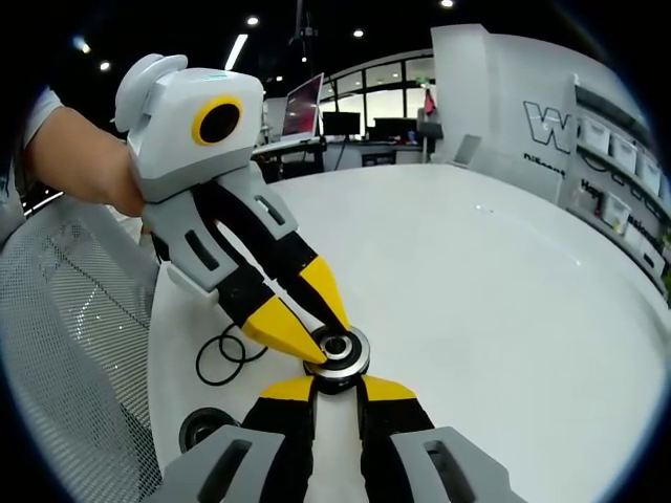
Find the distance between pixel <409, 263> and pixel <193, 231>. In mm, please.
202
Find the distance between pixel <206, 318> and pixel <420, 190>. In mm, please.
476
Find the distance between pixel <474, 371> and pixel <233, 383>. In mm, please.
169
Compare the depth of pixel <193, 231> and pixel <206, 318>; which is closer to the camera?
pixel <193, 231>
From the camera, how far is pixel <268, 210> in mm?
127
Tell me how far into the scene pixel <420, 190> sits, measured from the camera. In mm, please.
460
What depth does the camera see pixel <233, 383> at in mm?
124
